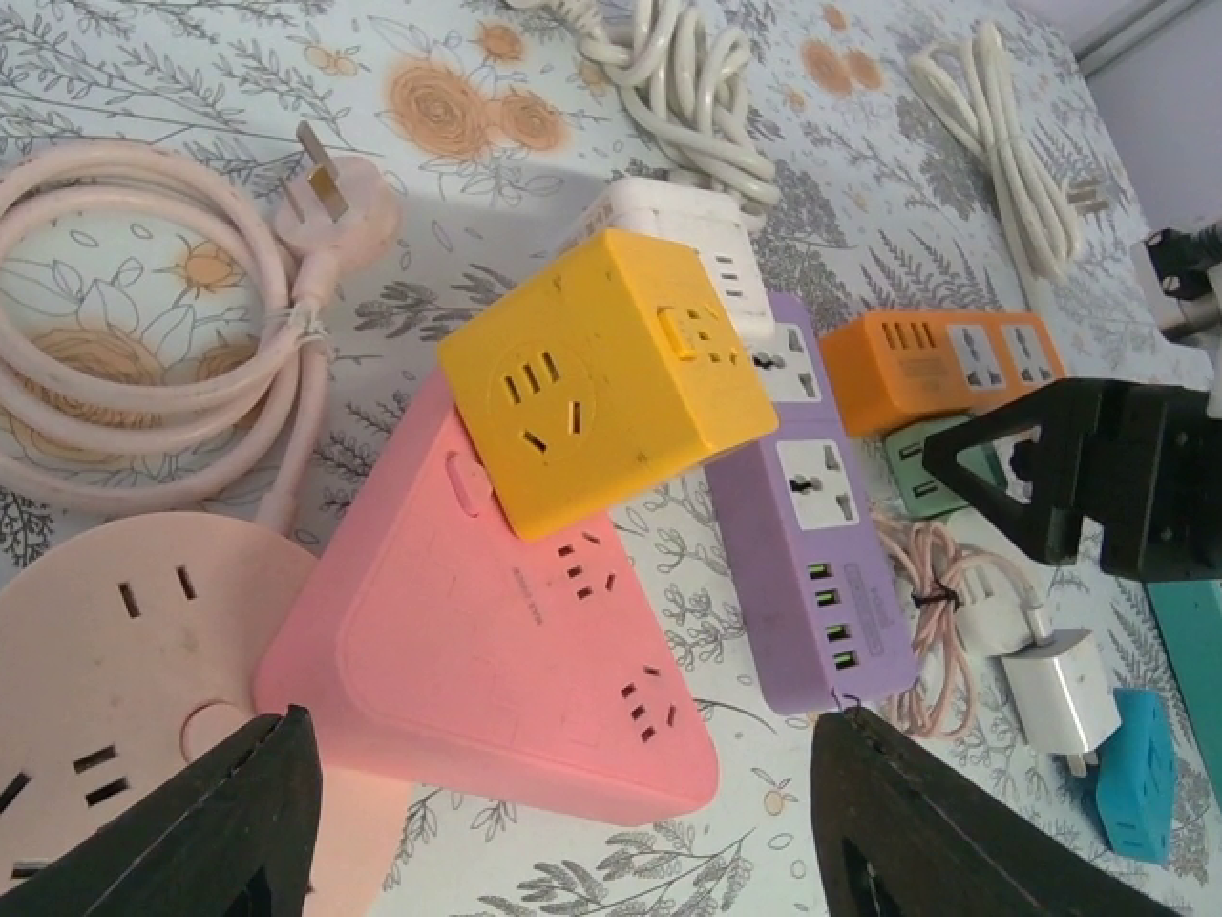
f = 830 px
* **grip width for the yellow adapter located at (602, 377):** 77 millimeters.
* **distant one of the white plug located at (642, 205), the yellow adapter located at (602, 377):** The white plug.
